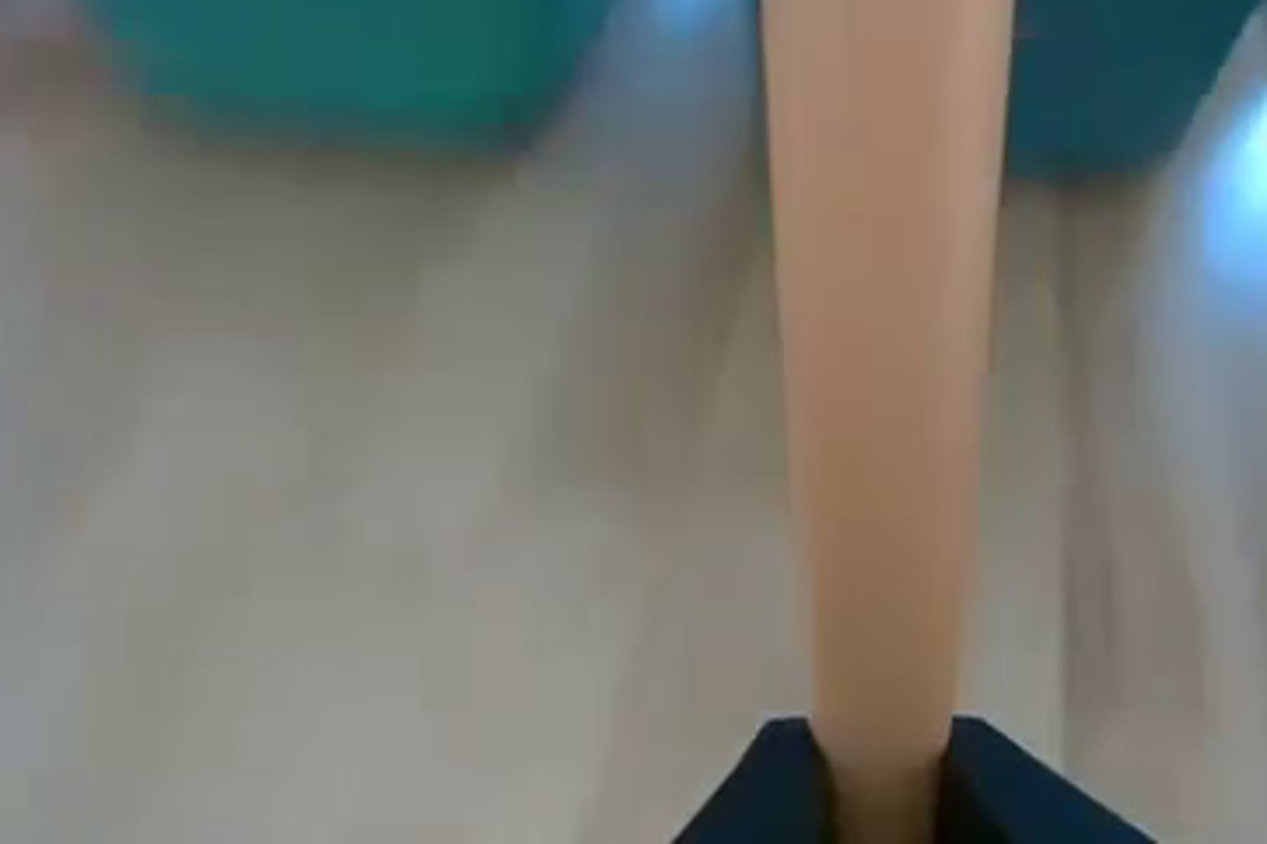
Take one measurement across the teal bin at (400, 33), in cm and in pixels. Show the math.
Physical size ≈ 16.2 cm
Edge pixels: (103, 35), (596, 35)
Size in the image = 596 − 103 = 493 px
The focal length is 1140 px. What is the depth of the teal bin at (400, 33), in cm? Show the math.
Depth = focal length × physical size / size in the image = 1140 × 16.2 / 493 = 37.5 cm
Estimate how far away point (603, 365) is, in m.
0.31
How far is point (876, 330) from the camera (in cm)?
7.3
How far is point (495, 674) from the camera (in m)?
0.25
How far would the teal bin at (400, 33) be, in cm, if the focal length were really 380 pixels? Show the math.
Depth = focal length × physical size / size in the image = 380 × 16.2 / 493 = 12.5 cm
